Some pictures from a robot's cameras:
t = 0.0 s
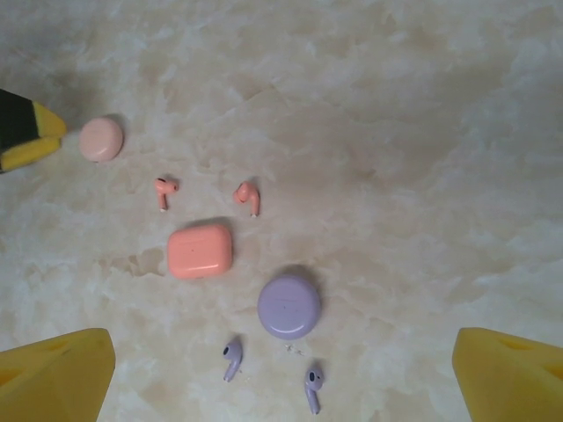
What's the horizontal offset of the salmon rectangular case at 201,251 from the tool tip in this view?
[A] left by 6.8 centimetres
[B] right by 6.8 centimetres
A
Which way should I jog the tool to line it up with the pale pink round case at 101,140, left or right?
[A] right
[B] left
B
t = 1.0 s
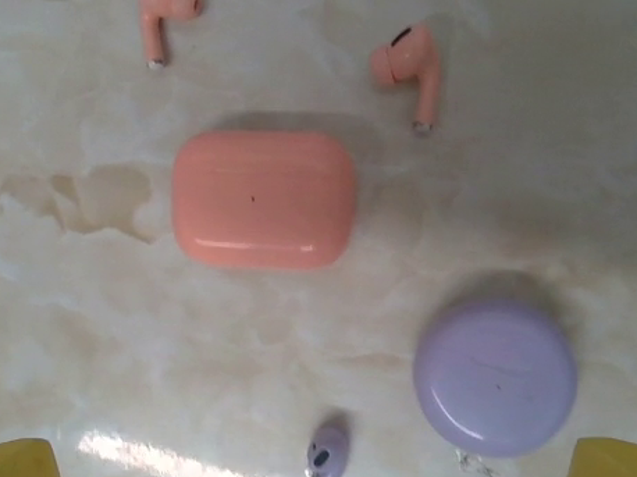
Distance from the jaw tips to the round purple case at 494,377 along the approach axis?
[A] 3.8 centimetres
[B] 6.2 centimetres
B
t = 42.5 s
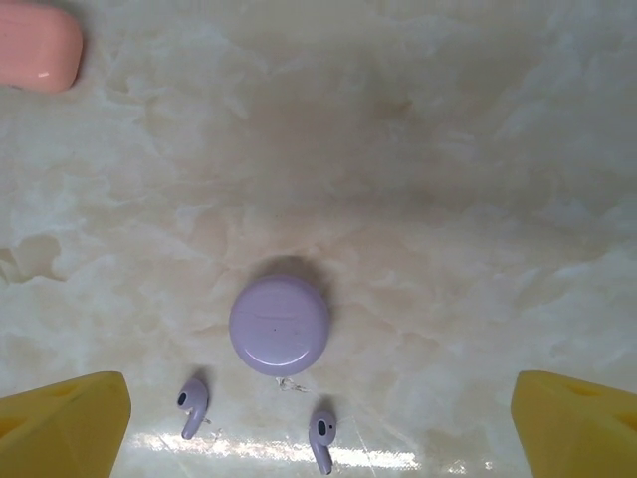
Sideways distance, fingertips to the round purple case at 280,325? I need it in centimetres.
Left by 1.8 centimetres
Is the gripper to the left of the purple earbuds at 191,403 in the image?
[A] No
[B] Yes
A
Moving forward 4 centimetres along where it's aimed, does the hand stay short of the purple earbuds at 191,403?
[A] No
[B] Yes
B
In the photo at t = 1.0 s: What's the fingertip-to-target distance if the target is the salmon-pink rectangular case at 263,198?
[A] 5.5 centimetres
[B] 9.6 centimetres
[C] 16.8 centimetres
B
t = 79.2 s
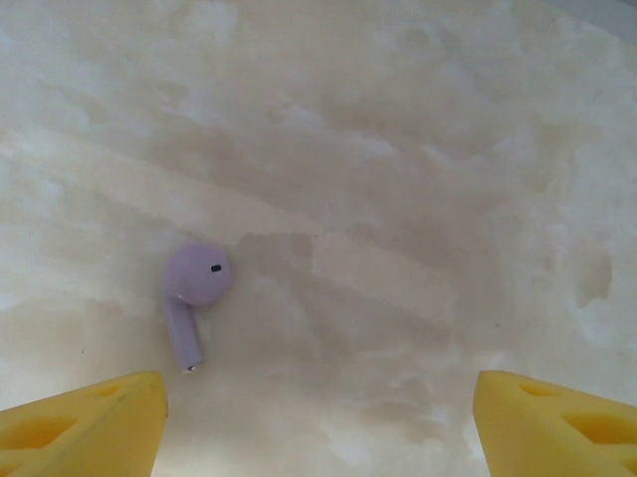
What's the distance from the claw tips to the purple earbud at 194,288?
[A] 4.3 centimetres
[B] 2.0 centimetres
A
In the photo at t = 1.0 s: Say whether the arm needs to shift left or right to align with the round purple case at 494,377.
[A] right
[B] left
A
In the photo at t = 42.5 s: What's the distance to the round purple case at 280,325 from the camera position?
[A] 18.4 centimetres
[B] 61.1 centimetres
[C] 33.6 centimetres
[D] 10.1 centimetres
A
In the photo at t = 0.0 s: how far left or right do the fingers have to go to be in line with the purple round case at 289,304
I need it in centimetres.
Right by 0.6 centimetres
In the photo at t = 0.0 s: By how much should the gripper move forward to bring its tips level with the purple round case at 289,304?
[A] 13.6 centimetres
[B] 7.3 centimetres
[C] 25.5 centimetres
A
